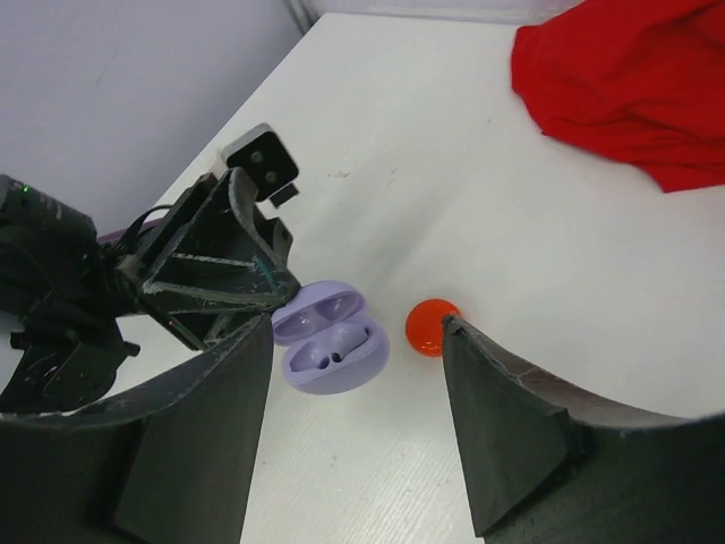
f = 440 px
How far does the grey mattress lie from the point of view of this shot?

The camera can't see the grey mattress from here.

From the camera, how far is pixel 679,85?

328 mm

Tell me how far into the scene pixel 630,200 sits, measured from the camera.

363 mm

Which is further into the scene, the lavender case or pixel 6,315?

pixel 6,315

